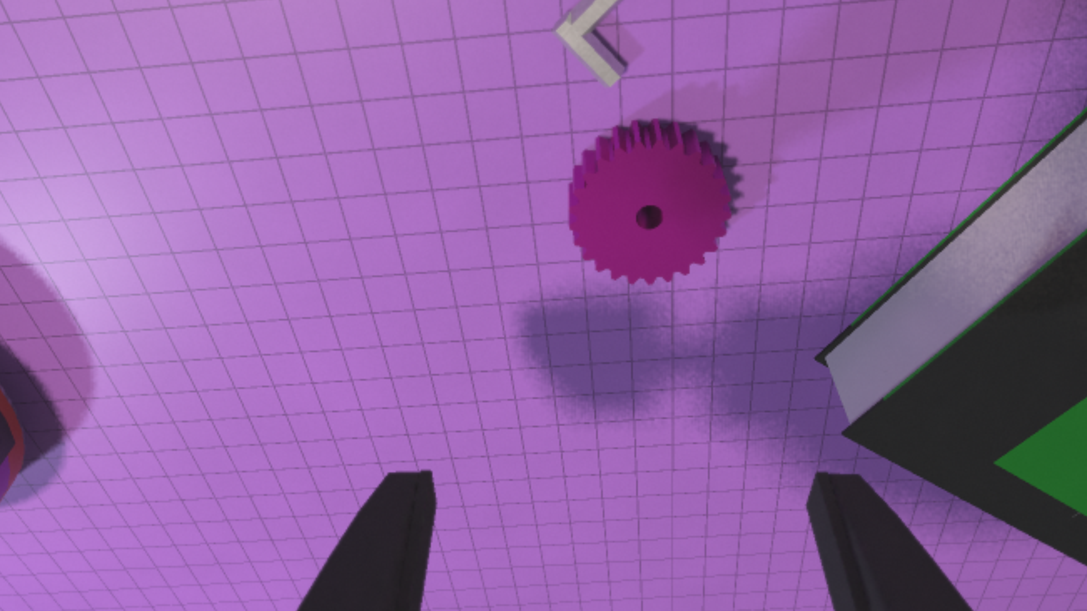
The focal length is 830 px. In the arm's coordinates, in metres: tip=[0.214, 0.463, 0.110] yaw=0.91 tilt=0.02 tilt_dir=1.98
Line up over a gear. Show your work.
Gear: at (637, 182)
Spot straight below the gripper: (608, 303)
Gap right in the picture ≈ 0.003 m
Gap up in the picture ≈ 0.037 m
Picture right, in the arm's axes = (cos(yaw), sin(yaw)) = (cos(0.91), sin(0.91)) = (0.614, 0.790)
Picture up, in the arm's axes = (-sin(yaw), cos(yaw)) = (-0.790, 0.614)
Move = gap right * picture right + gap up * picture up = 0.003 * (0.614, 0.790) + 0.037 * (-0.790, 0.614) = (-0.027, 0.025) m
Target = tip + move = (0.214, 0.463) + (-0.027, 0.025) = (0.187, 0.488) m
Length of the move = sqrt((-0.027)^2 + 0.025^2) = 0.037 m
Lined up already (within 0.02 m)? 0.037 >= 0.02, so no
